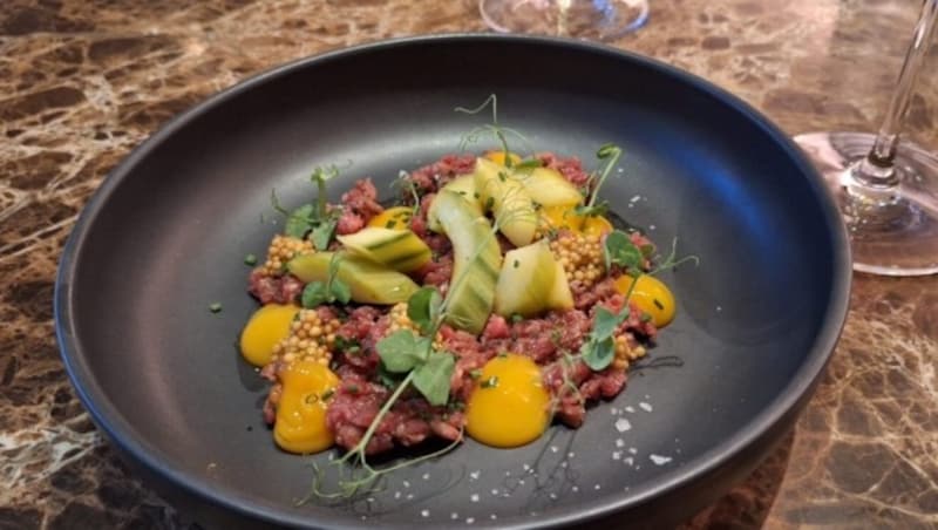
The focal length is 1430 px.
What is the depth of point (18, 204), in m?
0.532
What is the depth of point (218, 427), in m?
0.416
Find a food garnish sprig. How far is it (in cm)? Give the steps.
Location: (415, 375)
Edge pixels: (345, 497), (497, 218)
Span in the image = √((497 - 345)² + (497 - 218)²) = 318 px
Real span ≈ 9.1 cm
Depth = focal length · real span / span in the image = 1430 · 9.1 / 318 = 40.9 cm
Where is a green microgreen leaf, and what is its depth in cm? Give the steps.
Location: (611, 162)
Edge pixels: (590, 205), (613, 144)
Span in the image = √((613 - 590)² + (205 - 144)²) = 65 px
Real span ≈ 2.2 cm
Depth = focal length · real span / span in the image = 1430 · 2.2 / 65 = 48.4 cm
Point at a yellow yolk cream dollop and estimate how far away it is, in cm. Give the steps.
Location: (508, 402)
Edge pixels: (494, 446), (523, 355)
Span in the image = √((523 - 494)² + (446 - 355)²) = 96 px
Real span ≈ 2.7 cm
Depth = focal length · real span / span in the image = 1430 · 2.7 / 96 = 40.2 cm
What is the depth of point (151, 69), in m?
0.618
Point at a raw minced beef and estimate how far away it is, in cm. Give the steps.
Location: (460, 342)
Edge pixels: (263, 371), (653, 325)
Span in the image = √((653 - 263)² + (371 - 325)²) = 393 px
Real span ≈ 11.7 cm
Depth = focal length · real span / span in the image = 1430 · 11.7 / 393 = 42.6 cm
